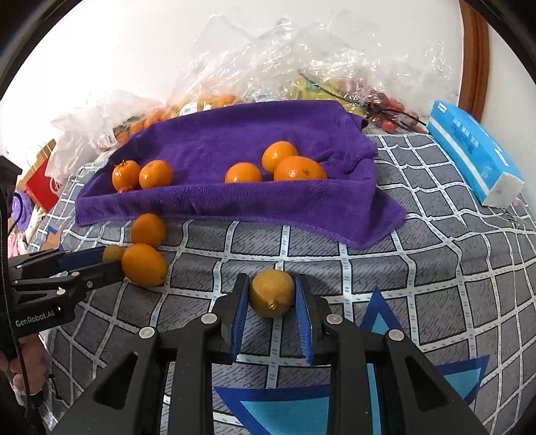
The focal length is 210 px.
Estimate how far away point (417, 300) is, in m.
0.098
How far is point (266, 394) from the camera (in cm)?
8.3
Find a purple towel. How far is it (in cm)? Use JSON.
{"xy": [345, 207], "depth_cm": 13.2}
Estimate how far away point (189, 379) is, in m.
0.046
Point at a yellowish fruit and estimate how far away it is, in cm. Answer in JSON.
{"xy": [272, 292], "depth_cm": 10.3}
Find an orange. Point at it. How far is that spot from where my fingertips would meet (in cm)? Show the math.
Where the fingertips would meet: at (273, 284), depth ≈ 12.9 cm
Orange: at (280, 150), depth ≈ 17.6 cm
Ahead = object depth − fingertip depth = 17.6 − 12.9 = 4.7 cm
Right of the fingertips ≈ 0.6 cm
Down from the fingertips ≈ -10.6 cm
Distance = √(ahead² + right² + down²) = √(4.7² + 0.6² + (-10.6)²) = 11.6 cm
